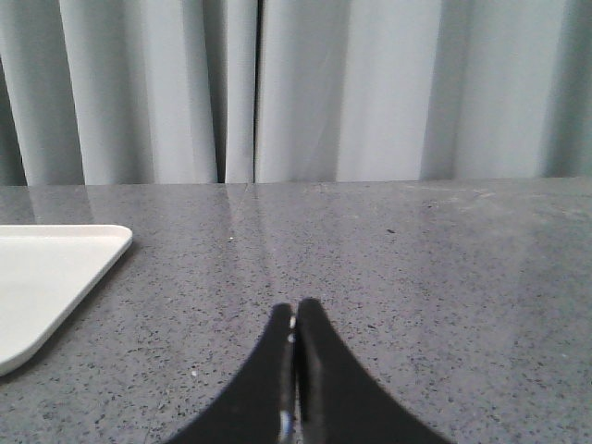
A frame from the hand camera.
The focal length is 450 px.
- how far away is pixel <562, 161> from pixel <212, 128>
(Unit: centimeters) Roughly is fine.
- about 51 cm
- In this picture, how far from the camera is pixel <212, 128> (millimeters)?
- about 632 mm
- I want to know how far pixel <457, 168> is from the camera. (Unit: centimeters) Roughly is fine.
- about 68 cm
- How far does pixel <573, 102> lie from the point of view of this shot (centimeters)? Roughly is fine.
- about 64 cm
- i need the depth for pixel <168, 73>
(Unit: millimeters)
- about 597 mm
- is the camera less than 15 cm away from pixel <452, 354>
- nope
